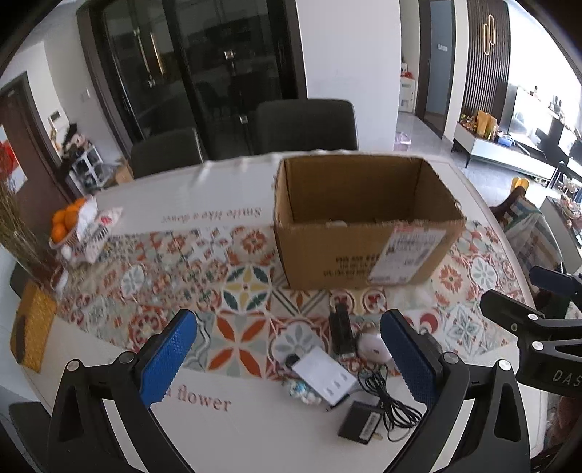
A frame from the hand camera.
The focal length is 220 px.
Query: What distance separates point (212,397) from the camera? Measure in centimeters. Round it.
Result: Approx. 26 centimeters
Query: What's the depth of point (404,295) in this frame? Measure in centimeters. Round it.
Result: Approx. 32 centimeters
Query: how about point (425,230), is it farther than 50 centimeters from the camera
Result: No
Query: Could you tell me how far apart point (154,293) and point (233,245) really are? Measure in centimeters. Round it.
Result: Approx. 19 centimeters
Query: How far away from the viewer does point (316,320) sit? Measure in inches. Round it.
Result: Approx. 12 inches
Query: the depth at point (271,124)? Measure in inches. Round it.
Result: Approx. 28 inches
